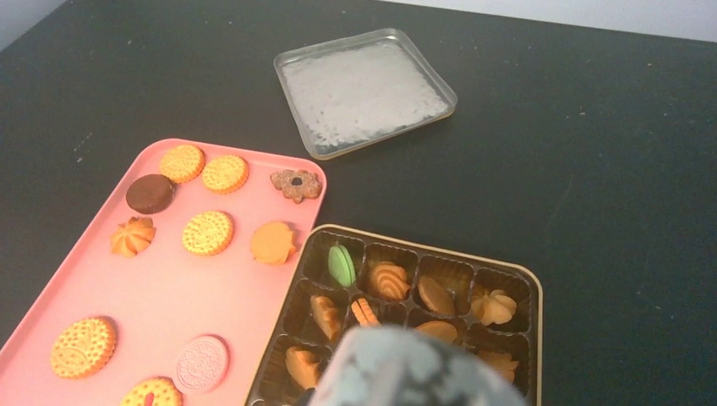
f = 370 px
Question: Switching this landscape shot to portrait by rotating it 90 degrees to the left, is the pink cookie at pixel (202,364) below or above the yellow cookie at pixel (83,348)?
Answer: above

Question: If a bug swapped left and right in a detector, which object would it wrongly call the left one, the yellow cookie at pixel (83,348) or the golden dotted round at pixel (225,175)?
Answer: the golden dotted round

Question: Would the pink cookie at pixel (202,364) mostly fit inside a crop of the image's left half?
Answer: yes

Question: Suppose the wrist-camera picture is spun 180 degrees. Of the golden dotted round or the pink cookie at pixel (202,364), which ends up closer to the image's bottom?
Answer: the golden dotted round

